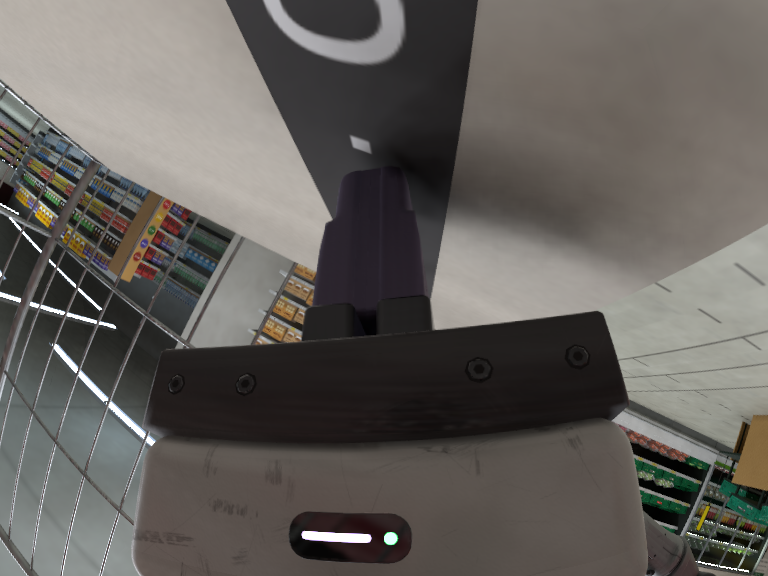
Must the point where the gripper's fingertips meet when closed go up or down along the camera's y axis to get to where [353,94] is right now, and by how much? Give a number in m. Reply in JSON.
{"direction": "up", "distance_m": 0.023}

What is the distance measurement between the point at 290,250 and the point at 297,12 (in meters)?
0.30

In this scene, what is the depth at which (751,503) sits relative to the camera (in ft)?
5.80

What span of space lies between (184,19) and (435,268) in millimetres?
156

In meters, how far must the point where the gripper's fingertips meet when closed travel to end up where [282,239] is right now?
0.21

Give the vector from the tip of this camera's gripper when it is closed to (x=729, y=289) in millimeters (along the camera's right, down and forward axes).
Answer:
(1557, 33, 1100)

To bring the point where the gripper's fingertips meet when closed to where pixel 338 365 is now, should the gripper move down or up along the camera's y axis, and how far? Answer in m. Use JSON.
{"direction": "down", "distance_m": 0.040}

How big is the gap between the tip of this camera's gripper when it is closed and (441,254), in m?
0.05

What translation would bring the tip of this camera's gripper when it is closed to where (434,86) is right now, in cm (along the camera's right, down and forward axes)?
(1.1, -1.7, -5.6)

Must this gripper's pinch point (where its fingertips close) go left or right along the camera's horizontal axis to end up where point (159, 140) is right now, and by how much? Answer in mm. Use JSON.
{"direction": "left", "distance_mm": 145}

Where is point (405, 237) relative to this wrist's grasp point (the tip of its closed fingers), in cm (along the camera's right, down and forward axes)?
(0.6, 1.4, -3.6)

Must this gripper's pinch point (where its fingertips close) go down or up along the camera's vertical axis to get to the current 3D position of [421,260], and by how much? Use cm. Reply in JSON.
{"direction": "down", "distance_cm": 1.9}

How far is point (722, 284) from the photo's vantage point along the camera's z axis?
1.24 meters

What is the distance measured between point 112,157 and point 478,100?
461mm

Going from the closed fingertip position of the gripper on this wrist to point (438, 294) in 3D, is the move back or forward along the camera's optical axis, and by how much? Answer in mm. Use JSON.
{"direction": "forward", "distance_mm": 113}

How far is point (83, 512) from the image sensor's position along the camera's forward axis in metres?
2.32

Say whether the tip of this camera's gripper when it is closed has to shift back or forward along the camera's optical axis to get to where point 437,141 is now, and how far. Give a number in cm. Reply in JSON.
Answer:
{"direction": "back", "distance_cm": 3.7}

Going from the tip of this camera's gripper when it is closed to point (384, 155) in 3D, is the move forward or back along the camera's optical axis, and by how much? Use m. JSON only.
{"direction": "back", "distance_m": 0.017}

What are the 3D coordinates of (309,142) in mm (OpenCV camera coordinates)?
(-26, -51, 125)

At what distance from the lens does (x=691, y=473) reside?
13.187ft
